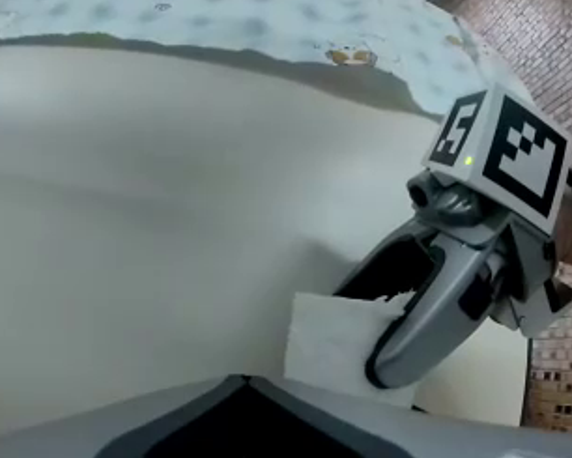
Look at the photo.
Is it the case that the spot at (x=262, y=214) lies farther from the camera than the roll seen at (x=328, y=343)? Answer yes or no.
Yes

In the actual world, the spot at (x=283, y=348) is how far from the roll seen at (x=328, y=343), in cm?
8.4 centimetres

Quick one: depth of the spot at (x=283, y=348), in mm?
232 millimetres

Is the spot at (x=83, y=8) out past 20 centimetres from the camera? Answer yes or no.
Yes

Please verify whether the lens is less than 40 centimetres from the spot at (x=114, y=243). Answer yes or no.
Yes

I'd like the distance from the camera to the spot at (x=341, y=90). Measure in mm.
346 millimetres

